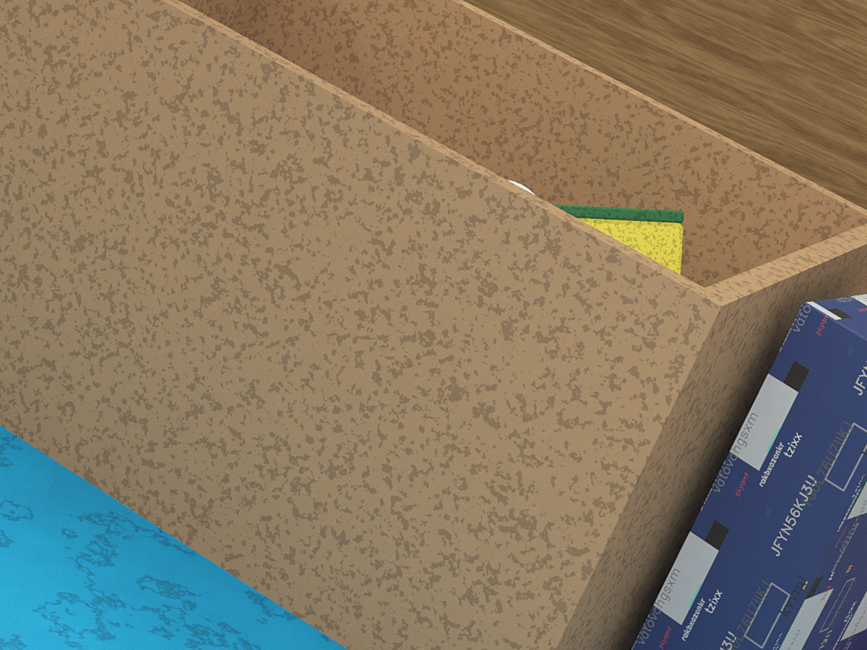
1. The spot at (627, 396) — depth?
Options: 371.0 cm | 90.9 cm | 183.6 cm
90.9 cm
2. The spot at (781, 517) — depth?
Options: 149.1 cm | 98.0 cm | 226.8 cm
98.0 cm
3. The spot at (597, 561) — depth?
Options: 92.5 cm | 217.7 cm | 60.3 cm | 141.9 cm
92.5 cm
